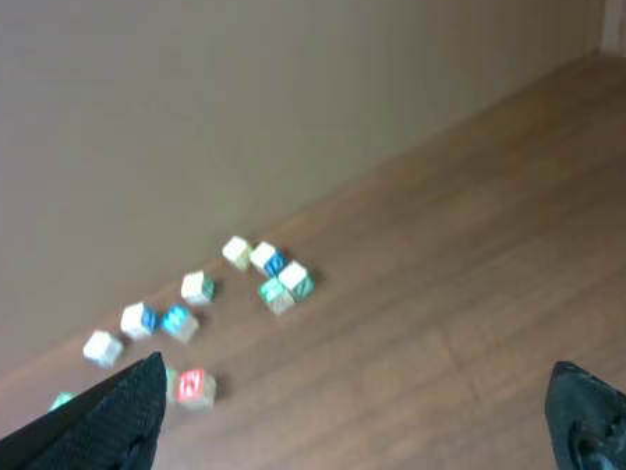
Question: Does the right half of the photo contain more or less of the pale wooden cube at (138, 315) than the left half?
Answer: less

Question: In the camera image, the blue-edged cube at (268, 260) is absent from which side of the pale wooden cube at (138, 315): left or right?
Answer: left

